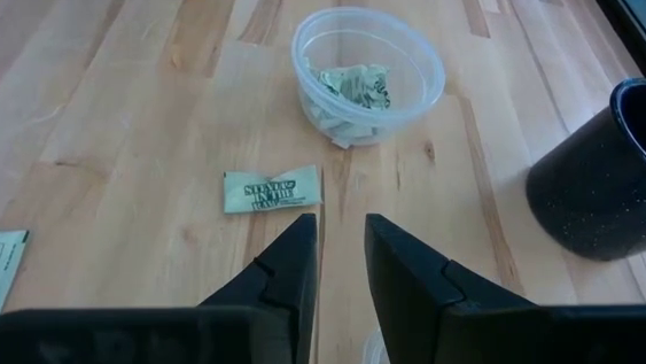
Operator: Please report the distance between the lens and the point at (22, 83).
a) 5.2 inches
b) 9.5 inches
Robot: b
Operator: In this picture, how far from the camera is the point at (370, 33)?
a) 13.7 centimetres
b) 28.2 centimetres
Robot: b
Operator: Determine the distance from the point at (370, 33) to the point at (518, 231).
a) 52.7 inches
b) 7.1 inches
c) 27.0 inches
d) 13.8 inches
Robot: b
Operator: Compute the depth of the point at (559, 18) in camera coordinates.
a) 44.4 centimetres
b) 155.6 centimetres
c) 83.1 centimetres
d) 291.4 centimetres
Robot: a
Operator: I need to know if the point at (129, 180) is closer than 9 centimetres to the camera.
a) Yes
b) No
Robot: b
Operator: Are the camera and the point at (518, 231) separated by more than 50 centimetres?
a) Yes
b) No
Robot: b
